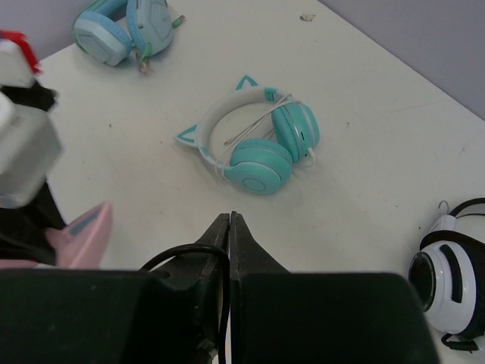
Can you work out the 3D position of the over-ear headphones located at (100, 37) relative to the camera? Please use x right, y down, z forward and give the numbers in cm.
(-24.0, -25.1, 49.5)

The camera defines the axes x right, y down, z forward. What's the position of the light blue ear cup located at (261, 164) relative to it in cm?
(2.4, -2.8, 38.3)

